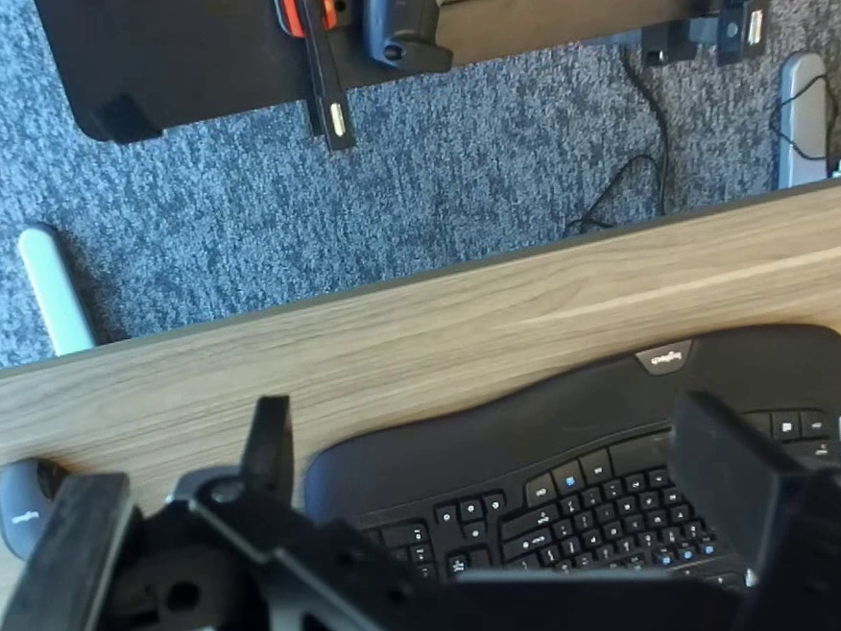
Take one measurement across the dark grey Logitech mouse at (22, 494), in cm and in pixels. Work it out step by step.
Physical size ≈ 6.7 cm
Edge pixels: (3, 540), (38, 459)
Size in the image = sqrt((38 - 3)^2 + (540 - 459)^2) = 88 px
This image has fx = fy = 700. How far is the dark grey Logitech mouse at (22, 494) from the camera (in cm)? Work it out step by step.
Distance = focal length * physical size / size in the image = 700 * 6.7 / 88 = 53.3 cm
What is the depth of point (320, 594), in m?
0.09
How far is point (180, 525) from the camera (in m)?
0.11
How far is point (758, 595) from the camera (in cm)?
8.1
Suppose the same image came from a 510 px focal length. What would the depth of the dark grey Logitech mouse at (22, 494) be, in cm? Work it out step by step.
Distance = focal length * physical size / size in the image = 510 * 6.7 / 88 = 38.8 cm
